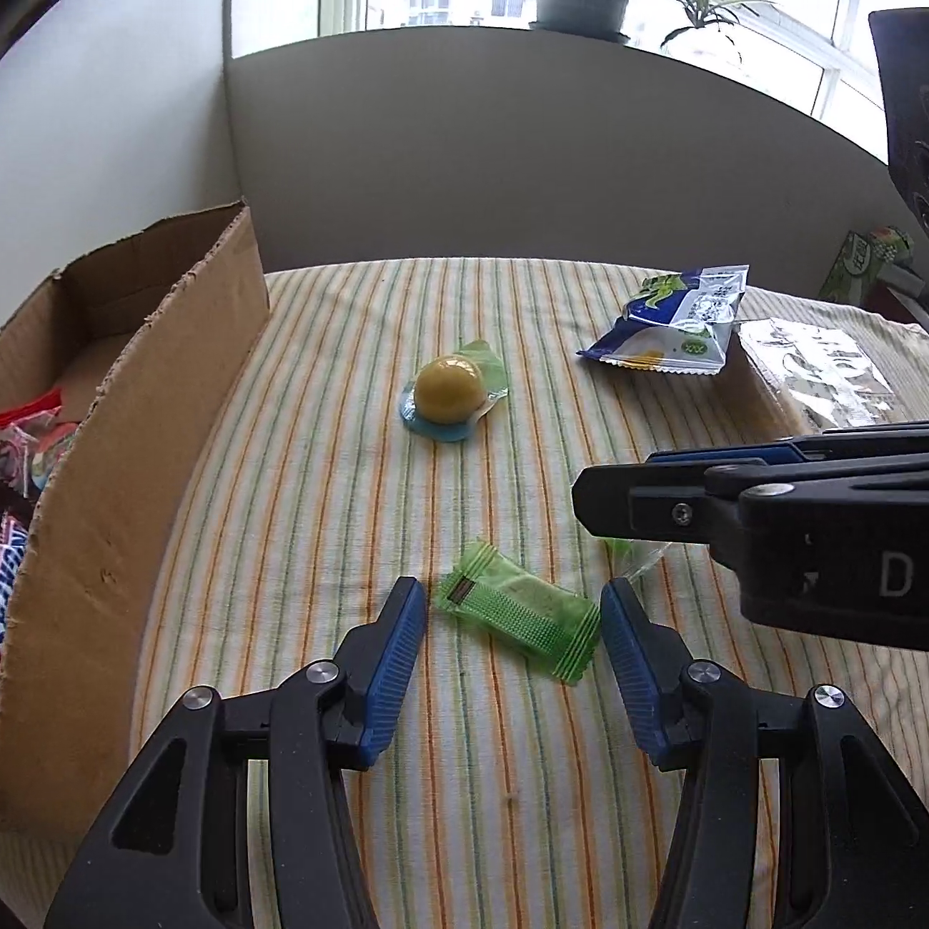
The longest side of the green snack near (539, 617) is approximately 4.7 cm.
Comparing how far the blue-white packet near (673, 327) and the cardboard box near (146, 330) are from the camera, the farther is the blue-white packet.
